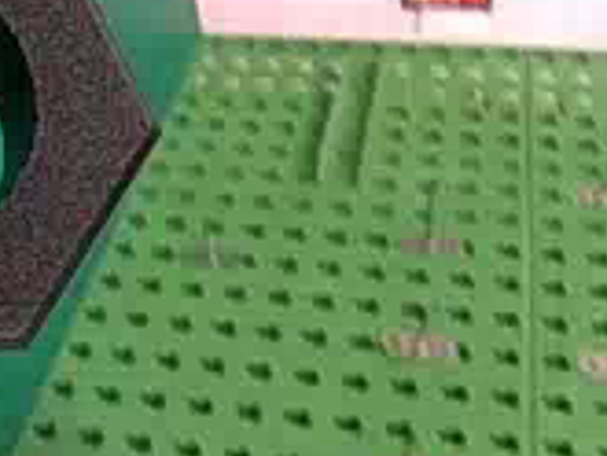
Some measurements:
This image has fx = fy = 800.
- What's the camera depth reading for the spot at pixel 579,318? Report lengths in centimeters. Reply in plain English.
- The depth at the spot at pixel 579,318 is 83.7 cm.
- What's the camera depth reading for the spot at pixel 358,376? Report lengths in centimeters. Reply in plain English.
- The depth at the spot at pixel 358,376 is 80.4 cm.
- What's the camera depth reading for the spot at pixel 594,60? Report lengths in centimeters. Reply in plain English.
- The depth at the spot at pixel 594,60 is 116.5 cm.
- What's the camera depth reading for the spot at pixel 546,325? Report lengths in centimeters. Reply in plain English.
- The depth at the spot at pixel 546,325 is 83.4 cm.
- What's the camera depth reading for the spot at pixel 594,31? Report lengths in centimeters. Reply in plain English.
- The depth at the spot at pixel 594,31 is 144.9 cm.
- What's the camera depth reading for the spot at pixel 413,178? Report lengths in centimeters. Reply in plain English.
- The depth at the spot at pixel 413,178 is 100.9 cm.
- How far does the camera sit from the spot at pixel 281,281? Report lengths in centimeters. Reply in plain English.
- In camera coordinates, the spot at pixel 281,281 has a depth of 90.1 cm.
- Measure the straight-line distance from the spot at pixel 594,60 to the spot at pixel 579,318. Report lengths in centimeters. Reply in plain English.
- Straight-line distance, the spot at pixel 594,60 to the spot at pixel 579,318: 48.8 cm.
